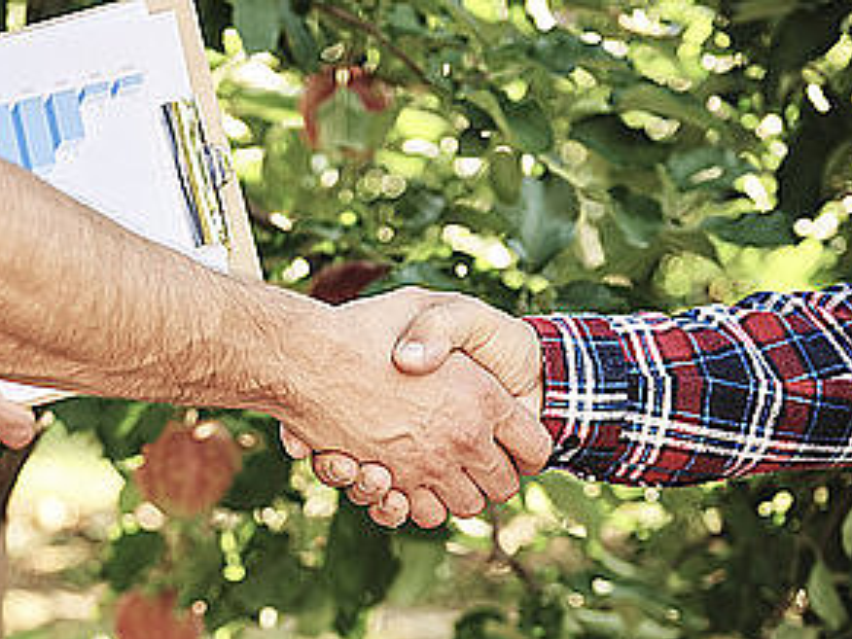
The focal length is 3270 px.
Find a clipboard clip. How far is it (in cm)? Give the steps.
Location: (199, 173)
Opposite edges: (179, 100), (220, 246)
Apparent size = sqrt((220 - 179)^2 + (246 - 100)^2) = 152 px
Physical size ≈ 9.4 cm
Depth = focal length * physical size / apparent size = 3270 * 9.4 / 152 = 202.2 cm
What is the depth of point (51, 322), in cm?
171.6
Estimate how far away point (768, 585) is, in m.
2.591
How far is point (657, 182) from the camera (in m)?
2.297
